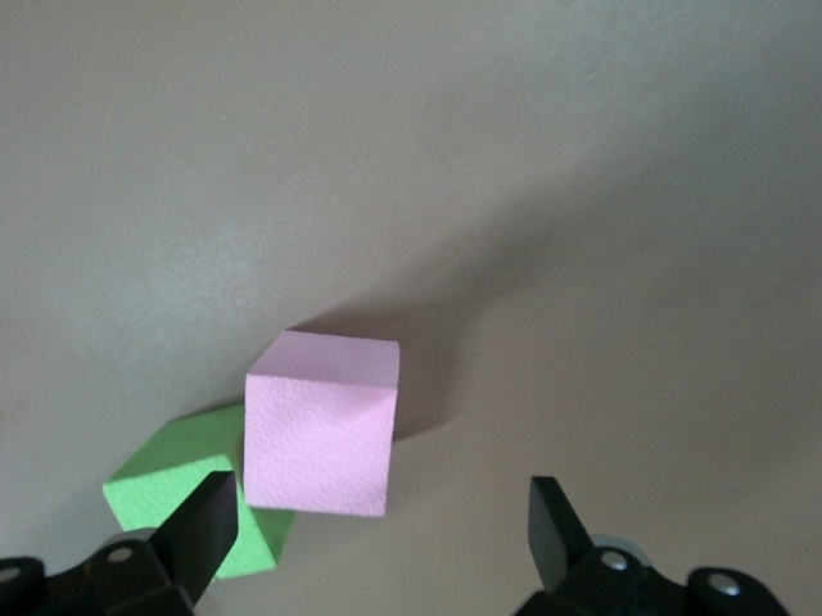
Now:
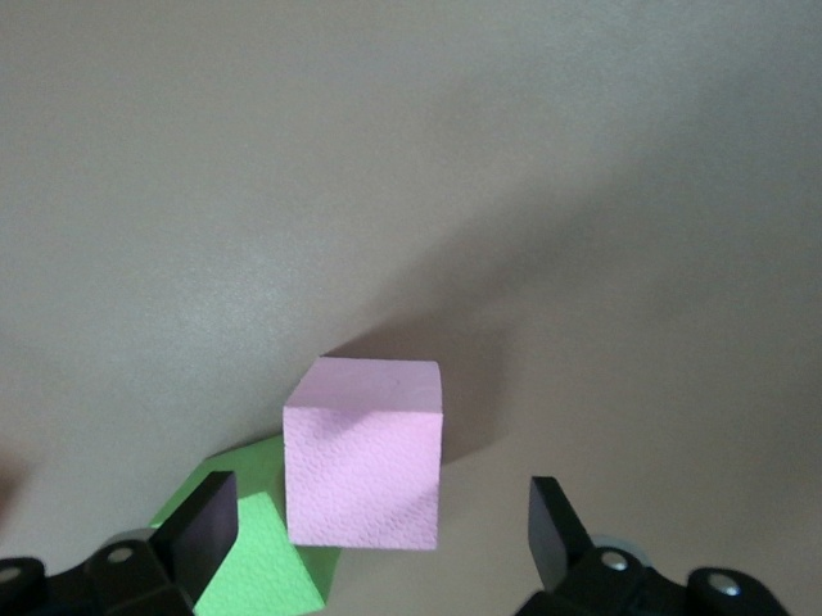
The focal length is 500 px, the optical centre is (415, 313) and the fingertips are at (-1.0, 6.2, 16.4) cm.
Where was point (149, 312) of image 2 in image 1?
[118, 276]
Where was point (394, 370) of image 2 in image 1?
[356, 347]
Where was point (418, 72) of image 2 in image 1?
[397, 62]
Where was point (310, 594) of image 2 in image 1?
[262, 554]
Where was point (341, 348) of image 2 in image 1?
[306, 323]
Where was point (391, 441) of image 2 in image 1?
[347, 413]
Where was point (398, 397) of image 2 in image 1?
[357, 372]
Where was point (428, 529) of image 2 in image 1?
[377, 497]
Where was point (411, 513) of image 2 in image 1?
[362, 481]
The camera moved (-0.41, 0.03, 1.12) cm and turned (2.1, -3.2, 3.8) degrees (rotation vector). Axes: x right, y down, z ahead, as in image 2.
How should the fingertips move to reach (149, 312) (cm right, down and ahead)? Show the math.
Match in image 1: (118, 276)
Lens distortion: small
Corrected for the turn = (118, 276) rotated by (-2.1, 3.2, -3.8) degrees = (154, 313)
Parallax in x = 154 - 149 = 5 px, too small to triangulate
Depth ~ 24.7 cm
Right of the camera = (x - centre x) * depth / focal length = (149 - 415) * 24.7 / 500 = -13.1 cm
Down from the camera = (y - centre y) * depth / focal length = (312 - 313) * 24.7 / 500 = 0.0 cm
From the fingertips = (right, down, depth) - fingertips = (-13.1, 0.0, 24.7) - (-1.0, 6.2, 16.4) = (-12.1, -6.2, 8.3) cm
Between the fingers? no
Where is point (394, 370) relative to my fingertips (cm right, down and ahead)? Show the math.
Match in image 1: (356, 347)
Lens distortion: small
Corrected for the turn = (356, 347) rotated by (-2.1, 3.2, -3.8) degrees = (387, 368)
Parallax in x = 387 - 394 = -7 px, too small to triangulate
Depth ~ 23.3 cm
Right of the camera = (x - centre x) * depth / focal length = (394 - 415) * 23.3 / 500 = -1.0 cm
Down from the camera = (y - centre y) * depth / focal length = (370 - 313) * 23.3 / 500 = 2.7 cm
From the fingertips = (right, down, depth) - fingertips = (-1.0, 2.7, 23.3) - (-1.0, 6.2, 16.4) = (0.0, -3.5, 6.9) cm
Between the fingers? no
